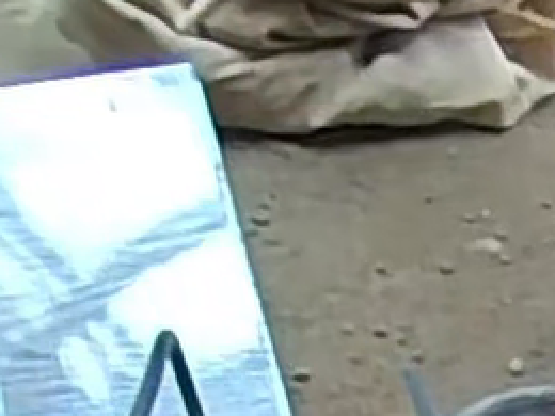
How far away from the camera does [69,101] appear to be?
708 mm

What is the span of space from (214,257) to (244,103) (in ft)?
0.441

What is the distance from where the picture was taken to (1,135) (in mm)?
685

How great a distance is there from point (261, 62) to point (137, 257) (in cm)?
15.1

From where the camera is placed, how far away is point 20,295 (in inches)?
25.86

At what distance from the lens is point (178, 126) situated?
0.710 metres

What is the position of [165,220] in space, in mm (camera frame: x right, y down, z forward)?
(-52, 6, 688)

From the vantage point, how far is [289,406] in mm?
662

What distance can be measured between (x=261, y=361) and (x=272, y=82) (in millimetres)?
181

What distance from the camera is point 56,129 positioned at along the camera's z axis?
70.0cm

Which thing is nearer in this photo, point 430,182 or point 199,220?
point 199,220

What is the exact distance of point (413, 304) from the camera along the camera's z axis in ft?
2.390

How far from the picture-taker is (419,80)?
2.619ft

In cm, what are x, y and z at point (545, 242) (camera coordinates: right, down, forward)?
(13.7, 1.7, 76.1)

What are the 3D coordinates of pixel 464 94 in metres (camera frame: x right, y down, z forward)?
(0.102, -0.062, 0.812)

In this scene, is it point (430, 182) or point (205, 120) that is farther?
point (430, 182)

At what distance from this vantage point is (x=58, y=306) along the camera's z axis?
2.165 feet

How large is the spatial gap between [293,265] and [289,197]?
0.163 ft

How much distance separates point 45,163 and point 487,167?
24.8cm
